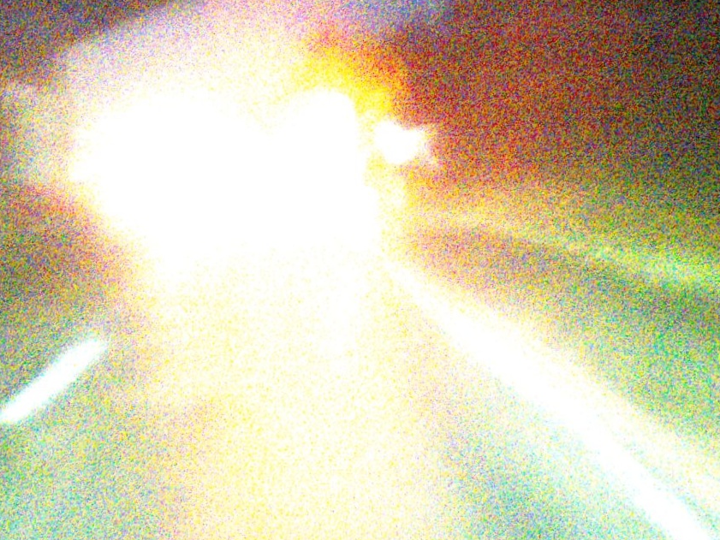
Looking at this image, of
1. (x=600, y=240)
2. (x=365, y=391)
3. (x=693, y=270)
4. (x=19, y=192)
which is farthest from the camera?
(x=19, y=192)

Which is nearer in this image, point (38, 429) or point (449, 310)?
point (38, 429)

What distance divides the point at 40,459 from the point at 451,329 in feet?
21.8

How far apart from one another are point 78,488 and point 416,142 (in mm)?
49021

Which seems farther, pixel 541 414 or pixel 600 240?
pixel 600 240

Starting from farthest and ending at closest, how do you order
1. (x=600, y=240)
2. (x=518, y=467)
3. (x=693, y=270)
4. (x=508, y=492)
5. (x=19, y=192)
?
(x=19, y=192) > (x=600, y=240) > (x=693, y=270) > (x=518, y=467) > (x=508, y=492)

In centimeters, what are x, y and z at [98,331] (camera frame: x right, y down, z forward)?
(-230, 52, 1215)

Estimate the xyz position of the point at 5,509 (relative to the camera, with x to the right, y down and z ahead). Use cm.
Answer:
(-161, 104, 633)

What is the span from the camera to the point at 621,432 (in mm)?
8138

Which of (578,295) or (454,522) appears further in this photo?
(578,295)

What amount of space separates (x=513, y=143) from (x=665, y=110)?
22.6 metres

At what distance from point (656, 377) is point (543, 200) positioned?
2428 cm

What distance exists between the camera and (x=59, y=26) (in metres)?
40.3

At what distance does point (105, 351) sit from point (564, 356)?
399cm

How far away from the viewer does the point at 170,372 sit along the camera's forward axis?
1048 centimetres

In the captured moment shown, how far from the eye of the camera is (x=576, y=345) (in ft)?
35.3

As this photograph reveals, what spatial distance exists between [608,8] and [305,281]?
664 inches

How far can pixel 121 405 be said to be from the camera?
9.04 m

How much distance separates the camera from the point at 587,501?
663cm

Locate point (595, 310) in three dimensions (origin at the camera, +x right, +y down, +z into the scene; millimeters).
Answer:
(2229, 362, 13213)

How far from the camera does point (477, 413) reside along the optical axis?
342 inches

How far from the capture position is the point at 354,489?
22.2 feet

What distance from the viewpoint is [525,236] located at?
2769cm
